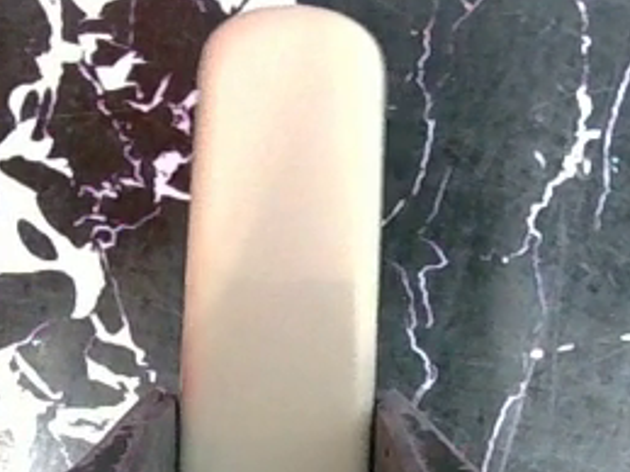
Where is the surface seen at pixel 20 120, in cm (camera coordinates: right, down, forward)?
(-5.5, -2.2, 17.9)

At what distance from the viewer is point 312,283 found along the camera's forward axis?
136 mm

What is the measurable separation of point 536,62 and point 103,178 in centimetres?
8.3

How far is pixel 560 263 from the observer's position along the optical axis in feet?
0.586

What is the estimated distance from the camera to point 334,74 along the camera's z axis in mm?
140

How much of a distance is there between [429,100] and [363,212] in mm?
45

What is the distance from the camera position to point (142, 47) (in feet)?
0.581

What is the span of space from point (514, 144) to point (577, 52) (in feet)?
0.065

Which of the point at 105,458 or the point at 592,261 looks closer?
the point at 105,458

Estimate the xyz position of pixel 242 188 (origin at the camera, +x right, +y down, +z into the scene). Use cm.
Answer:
(-1.1, -0.7, 13.8)

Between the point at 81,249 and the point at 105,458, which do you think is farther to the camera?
the point at 81,249

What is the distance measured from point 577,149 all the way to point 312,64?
0.202ft

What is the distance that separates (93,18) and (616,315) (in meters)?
0.112

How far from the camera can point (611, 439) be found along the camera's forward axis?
18.1cm

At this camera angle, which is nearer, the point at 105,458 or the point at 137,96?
the point at 105,458

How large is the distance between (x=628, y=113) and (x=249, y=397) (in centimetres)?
9.0

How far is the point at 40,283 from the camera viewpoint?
0.595 ft

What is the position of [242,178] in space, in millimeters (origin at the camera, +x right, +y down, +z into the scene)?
(-11, -8, 138)

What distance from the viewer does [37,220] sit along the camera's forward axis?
0.180 meters

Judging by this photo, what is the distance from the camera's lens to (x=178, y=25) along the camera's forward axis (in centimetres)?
17.7

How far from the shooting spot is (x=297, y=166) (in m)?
0.138
